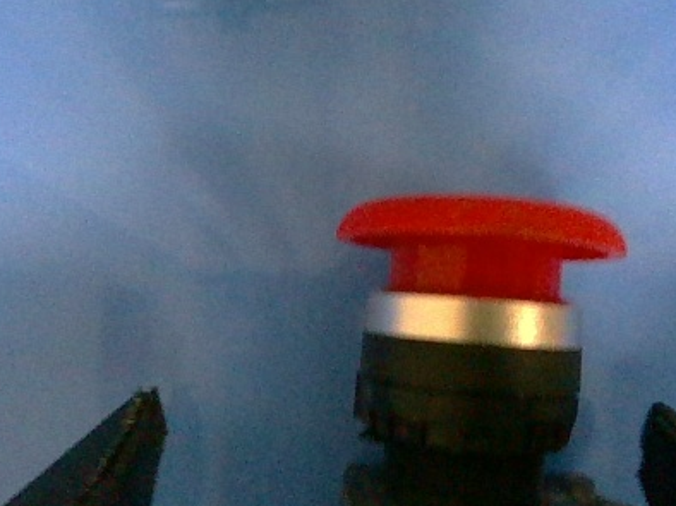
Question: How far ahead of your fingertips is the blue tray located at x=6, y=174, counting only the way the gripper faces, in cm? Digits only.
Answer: 3.4

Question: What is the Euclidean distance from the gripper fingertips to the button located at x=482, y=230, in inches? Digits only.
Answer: 1.2

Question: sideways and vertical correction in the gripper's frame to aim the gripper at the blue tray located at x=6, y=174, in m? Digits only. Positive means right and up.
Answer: [-0.066, 0.021]

